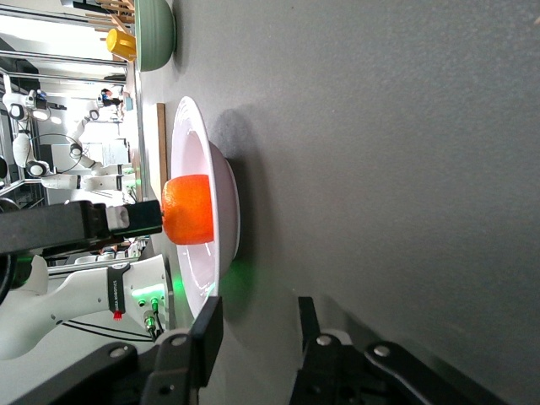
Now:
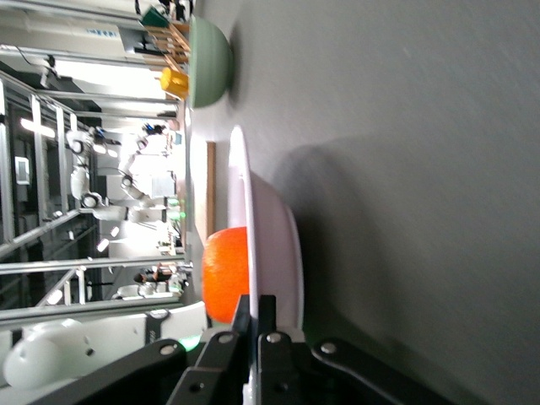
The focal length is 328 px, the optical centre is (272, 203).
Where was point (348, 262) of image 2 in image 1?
[252, 177]
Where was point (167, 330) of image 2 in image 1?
[129, 280]
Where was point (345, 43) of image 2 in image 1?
[247, 23]
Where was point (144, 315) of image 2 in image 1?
[105, 268]
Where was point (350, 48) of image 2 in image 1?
[249, 27]
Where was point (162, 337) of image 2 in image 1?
[124, 285]
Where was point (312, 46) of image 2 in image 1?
[229, 22]
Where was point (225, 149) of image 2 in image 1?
[174, 110]
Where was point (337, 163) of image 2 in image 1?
[245, 110]
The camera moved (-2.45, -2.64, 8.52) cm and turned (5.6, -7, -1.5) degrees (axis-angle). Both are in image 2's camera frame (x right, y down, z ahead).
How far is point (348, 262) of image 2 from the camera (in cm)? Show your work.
Match in image 1: (252, 177)
Lens distortion: small
With the camera's turn undone = (252, 177) rotated by (-5.6, 7, 1.5) degrees = (292, 209)
Shift in x = 292 - 348 = -56 px
Pixels from centre = 292 - 272 = 20 px
Depth = (focal length × move right - pixels from centre × move ahead) / shift = (328 × (-2.45) - 20 × 8.52) / (-56) = (-803.6 - 170.4) / (-56) = -974 / (-56) = 17.4 cm
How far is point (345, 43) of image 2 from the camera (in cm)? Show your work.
Match in image 1: (247, 23)
Lens distortion: small
With the camera's turn undone = (247, 23) rotated by (-5.6, 7, 1.5) degrees = (291, 63)
Shift in x = 291 - 345 = -54 px
Pixels from centre = 291 - 272 = 19 px
Depth = (focal length × move right - pixels from centre × move ahead) / shift = (328 × (-2.45) - 19 × 8.52) / (-54) = (-803.6 - 161.88) / (-54) = -965.48 / (-54) = 17.9 cm
